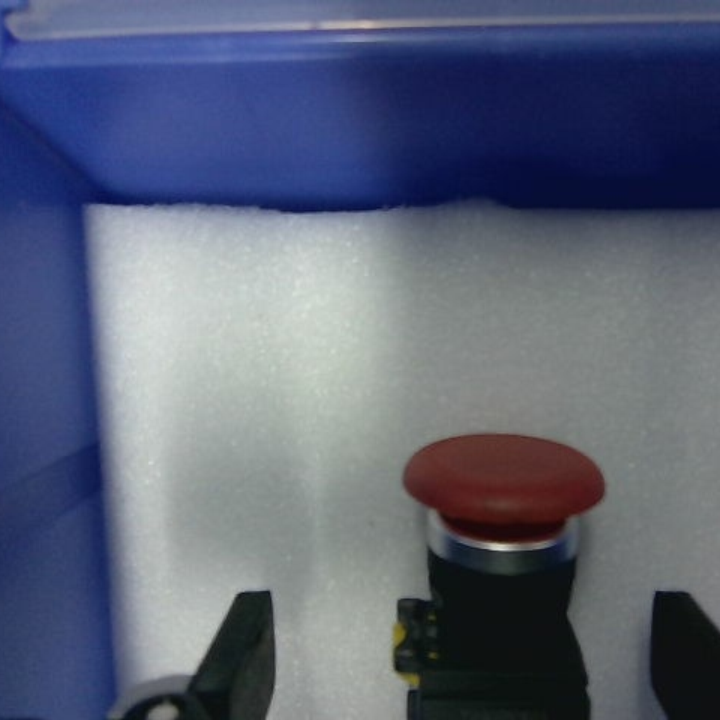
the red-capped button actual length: 3.8 cm
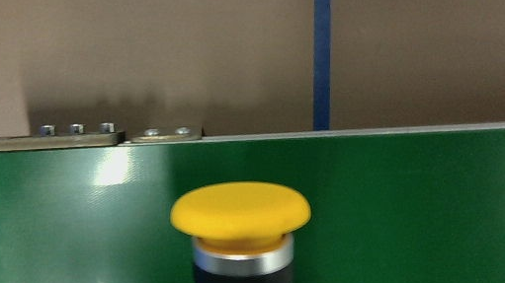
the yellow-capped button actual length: 4.4 cm
